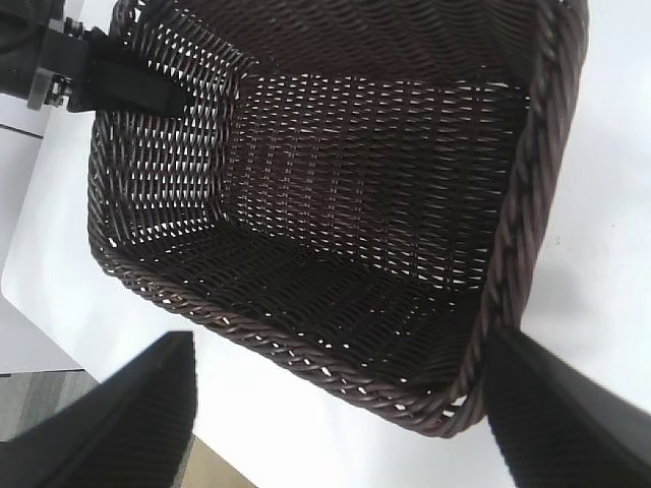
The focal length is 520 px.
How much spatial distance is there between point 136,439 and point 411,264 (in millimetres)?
252

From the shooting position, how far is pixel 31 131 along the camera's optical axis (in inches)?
28.88

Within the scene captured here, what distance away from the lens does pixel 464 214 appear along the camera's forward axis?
1.040 feet

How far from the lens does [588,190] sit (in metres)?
0.303

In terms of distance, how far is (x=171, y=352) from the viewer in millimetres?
106

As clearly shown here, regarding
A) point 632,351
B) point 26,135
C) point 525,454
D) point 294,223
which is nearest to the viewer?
point 525,454

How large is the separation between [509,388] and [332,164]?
286 mm

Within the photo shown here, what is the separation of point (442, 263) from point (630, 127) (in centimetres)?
12.9

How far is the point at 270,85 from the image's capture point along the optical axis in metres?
0.426

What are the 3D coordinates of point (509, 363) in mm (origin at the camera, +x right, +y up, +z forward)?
(36, -26, 105)

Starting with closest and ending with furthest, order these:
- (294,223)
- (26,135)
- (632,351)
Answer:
(632,351) → (294,223) → (26,135)

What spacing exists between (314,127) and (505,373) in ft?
1.017

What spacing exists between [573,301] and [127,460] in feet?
0.877

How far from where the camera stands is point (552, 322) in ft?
0.974

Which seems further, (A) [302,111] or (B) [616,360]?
(A) [302,111]

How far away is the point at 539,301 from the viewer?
11.96 inches

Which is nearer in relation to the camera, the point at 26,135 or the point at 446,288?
the point at 446,288

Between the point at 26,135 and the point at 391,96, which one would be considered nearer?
the point at 391,96

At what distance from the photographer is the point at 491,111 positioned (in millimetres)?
323

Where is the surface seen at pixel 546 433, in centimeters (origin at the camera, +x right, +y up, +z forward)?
(3.7, -3.5, 9.0)

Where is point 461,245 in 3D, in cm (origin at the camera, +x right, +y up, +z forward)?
(8.0, -0.8, 31.4)

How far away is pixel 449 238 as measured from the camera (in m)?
0.319

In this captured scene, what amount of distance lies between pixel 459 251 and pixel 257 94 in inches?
8.64
